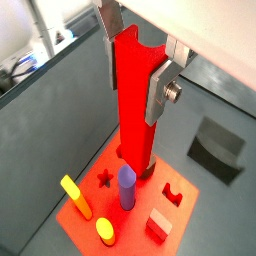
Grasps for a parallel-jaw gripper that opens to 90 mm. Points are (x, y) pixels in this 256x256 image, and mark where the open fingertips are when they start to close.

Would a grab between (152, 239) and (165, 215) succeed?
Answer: Yes

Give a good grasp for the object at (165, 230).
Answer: [[143, 213], [174, 238]]

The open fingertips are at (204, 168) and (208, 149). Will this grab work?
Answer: Yes

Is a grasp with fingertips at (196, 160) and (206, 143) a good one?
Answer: Yes

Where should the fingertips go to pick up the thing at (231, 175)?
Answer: [[215, 177], [220, 157]]

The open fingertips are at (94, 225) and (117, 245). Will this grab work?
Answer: Yes

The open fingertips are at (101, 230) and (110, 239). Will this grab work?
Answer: No

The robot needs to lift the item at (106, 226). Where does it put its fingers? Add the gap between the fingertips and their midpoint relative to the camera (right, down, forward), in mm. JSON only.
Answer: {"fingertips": [[98, 246], [114, 219]], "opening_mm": 45, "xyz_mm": [-36, 152, 303]}

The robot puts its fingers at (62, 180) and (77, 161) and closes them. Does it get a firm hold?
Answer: No

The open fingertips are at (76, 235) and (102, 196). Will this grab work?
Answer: No

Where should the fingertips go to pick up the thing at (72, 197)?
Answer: [[67, 206], [83, 185]]

